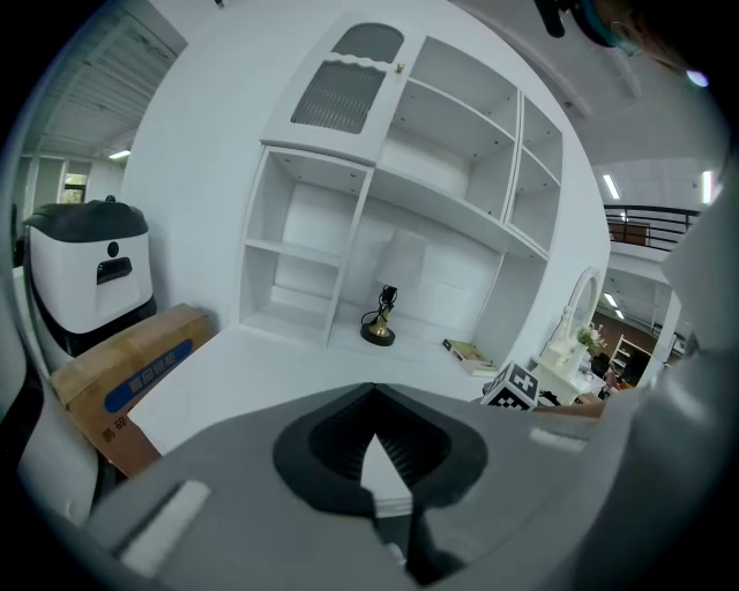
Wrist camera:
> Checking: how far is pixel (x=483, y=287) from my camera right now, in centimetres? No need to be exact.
76 centimetres
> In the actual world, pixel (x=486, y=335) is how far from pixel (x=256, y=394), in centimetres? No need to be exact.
87 centimetres
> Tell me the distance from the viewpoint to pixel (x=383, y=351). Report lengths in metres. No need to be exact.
0.56 metres
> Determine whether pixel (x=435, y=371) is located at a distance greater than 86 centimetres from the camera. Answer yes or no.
no
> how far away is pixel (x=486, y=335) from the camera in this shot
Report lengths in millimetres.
717 millimetres
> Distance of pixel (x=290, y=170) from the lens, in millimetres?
431 millimetres
